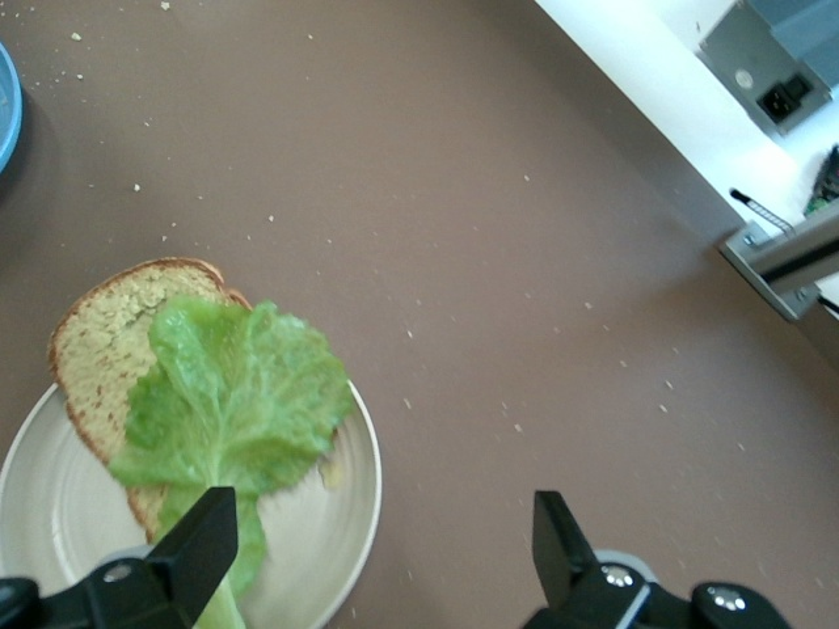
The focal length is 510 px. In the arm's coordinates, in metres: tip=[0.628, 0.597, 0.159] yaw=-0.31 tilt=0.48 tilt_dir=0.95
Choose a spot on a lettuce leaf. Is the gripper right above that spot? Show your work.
Lettuce leaf: at (240, 405)
Where the gripper would land: (366, 498)
Error right in the picture ≈ -0.073 m
Error up in the picture ≈ 0.051 m
Picture right, in the arm's axes = (cos(yaw), sin(yaw)) = (cos(-0.31), sin(-0.31)) = (0.952, -0.305)
Picture up, in the arm's axes = (-sin(yaw), cos(yaw)) = (0.305, 0.952)
Move = error right * picture right + error up * picture up = -0.073 * (0.952, -0.305) + 0.051 * (0.305, 0.952) = (-0.054, 0.071) m
Goal = tip + move = (0.628, 0.597) + (-0.054, 0.071) = (0.574, 0.668) m
Length of the move = sqrt((-0.054)^2 + 0.071^2) = 0.089 m
Lined up (within 0.02 m)? 0.089 >= 0.02, so no
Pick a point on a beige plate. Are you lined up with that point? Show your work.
Beige plate: at (66, 516)
Where the gripper would land: (366, 498)
Error right in the picture ≈ -0.165 m
Error up in the picture ≈ -0.008 m
Picture right, in the arm's axes = (cos(yaw), sin(yaw)) = (cos(-0.31), sin(-0.31)) = (0.952, -0.305)
Picture up, in the arm's axes = (-sin(yaw), cos(yaw)) = (0.305, 0.952)
Move = error right * picture right + error up * picture up = -0.165 * (0.952, -0.305) + (-0.008) * (0.305, 0.952) = (-0.160, 0.043) m
Goal = tip + move = (0.628, 0.597) + (-0.160, 0.043) = (0.468, 0.640) m
Length of the move = sqrt((-0.160)^2 + 0.043^2) = 0.166 m
Lined up (within 0.02 m)? 0.166 >= 0.02, so no
